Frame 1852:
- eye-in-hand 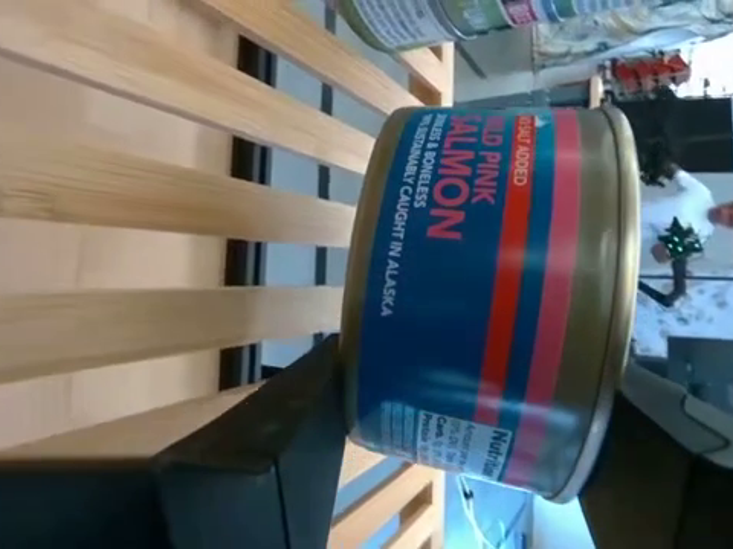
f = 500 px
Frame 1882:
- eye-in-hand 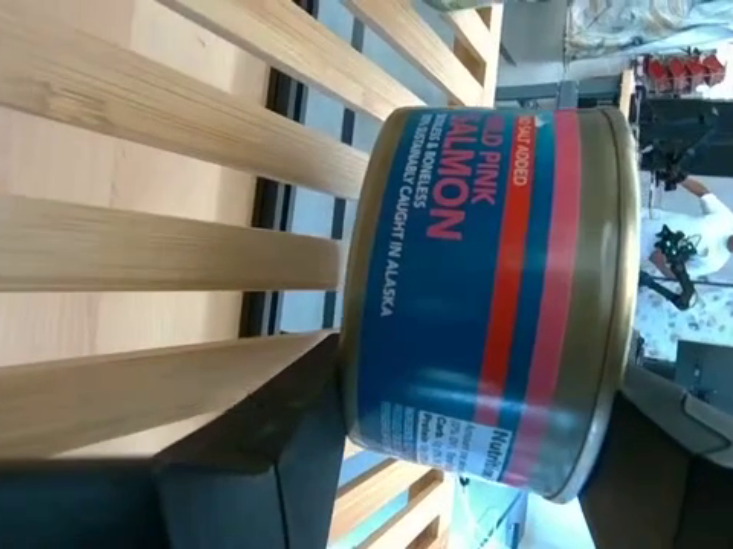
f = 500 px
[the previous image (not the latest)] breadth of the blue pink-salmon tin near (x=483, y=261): 50 mm
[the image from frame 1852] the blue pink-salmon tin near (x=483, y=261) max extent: 75 mm
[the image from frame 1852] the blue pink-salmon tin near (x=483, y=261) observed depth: 86 mm
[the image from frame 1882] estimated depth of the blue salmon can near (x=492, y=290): 81 mm
